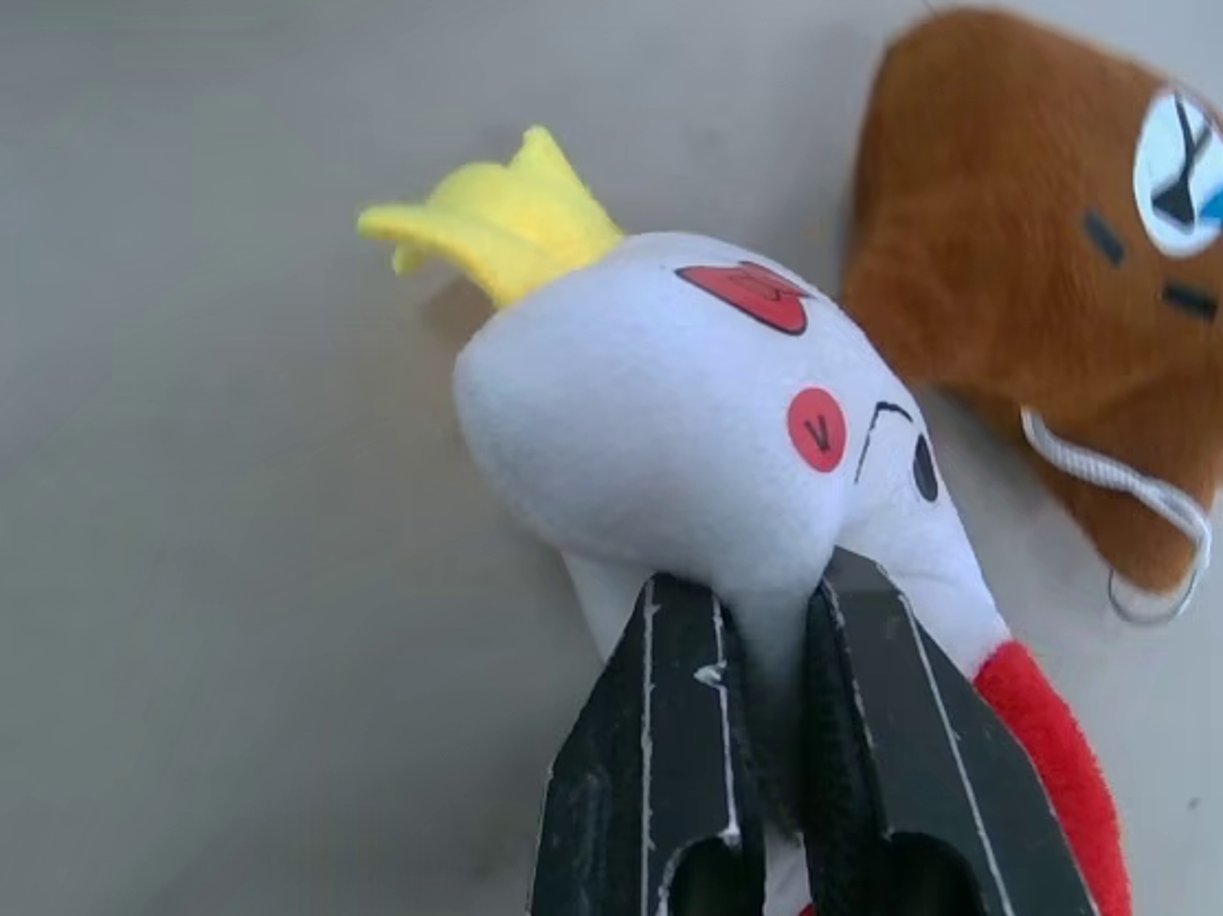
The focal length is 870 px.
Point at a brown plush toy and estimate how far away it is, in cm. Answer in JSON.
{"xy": [1068, 260], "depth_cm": 14.2}
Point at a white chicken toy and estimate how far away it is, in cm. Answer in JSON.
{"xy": [672, 409], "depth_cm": 7.8}
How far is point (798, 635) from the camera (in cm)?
8.1
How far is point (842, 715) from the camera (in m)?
0.067
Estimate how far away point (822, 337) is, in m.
0.096
